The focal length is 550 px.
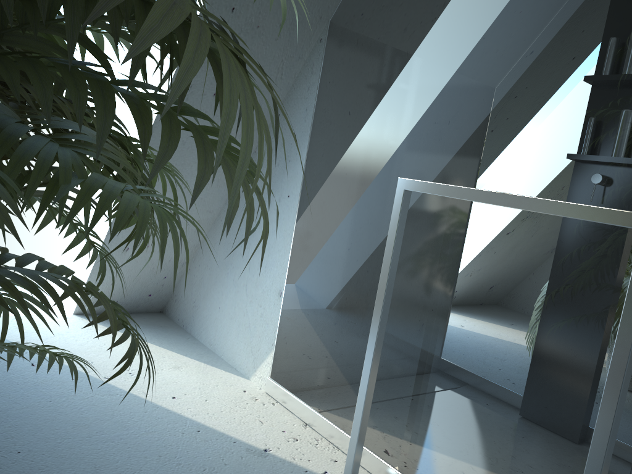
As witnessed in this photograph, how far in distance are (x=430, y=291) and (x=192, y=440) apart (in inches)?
32.6

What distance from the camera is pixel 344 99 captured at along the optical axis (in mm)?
1812

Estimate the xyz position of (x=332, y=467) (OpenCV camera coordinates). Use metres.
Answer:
(0.05, 0.68, 1.60)

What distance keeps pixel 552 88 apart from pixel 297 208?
980 mm

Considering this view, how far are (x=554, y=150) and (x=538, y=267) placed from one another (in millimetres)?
265

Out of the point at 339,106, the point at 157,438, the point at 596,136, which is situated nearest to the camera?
the point at 596,136

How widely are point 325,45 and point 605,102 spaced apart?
103 cm

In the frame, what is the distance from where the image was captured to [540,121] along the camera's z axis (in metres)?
1.26

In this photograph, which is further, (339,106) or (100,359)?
(100,359)

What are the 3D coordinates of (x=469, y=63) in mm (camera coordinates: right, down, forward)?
(400, -452, 1428)

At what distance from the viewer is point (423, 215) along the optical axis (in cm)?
151

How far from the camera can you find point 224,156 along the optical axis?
16.3 inches

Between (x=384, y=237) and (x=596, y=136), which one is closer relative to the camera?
(x=596, y=136)

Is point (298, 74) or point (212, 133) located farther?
point (298, 74)

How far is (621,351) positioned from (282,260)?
125 cm

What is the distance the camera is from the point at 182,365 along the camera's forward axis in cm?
218

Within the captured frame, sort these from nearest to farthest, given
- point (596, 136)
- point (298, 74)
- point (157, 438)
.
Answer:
point (596, 136) → point (157, 438) → point (298, 74)

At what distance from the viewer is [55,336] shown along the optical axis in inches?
88.7

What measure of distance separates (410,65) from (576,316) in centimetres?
84

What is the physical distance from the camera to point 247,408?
1.90 metres

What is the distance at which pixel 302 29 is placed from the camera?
74.4 inches

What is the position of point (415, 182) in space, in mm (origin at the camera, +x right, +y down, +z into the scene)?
(249, -138, 1378)

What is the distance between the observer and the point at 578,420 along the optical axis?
3.78ft
